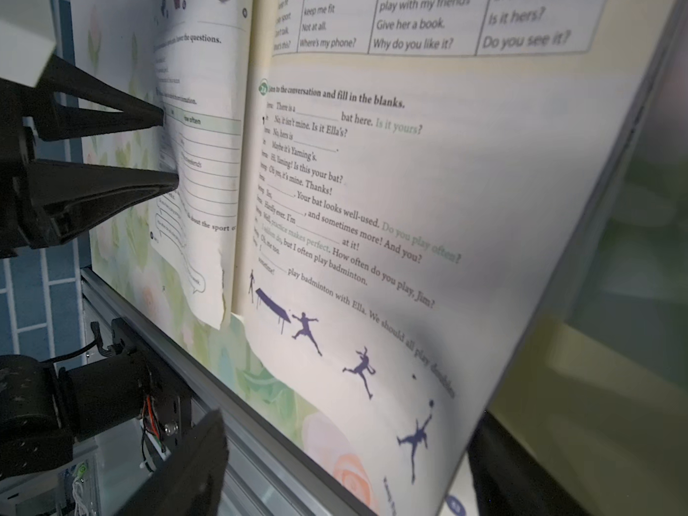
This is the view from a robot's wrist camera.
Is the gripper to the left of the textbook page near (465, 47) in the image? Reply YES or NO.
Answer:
YES
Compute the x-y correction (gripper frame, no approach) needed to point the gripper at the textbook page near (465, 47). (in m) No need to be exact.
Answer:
0.04 metres right, then 0.09 metres up
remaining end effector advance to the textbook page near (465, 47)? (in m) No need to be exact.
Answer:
about 0.05 metres
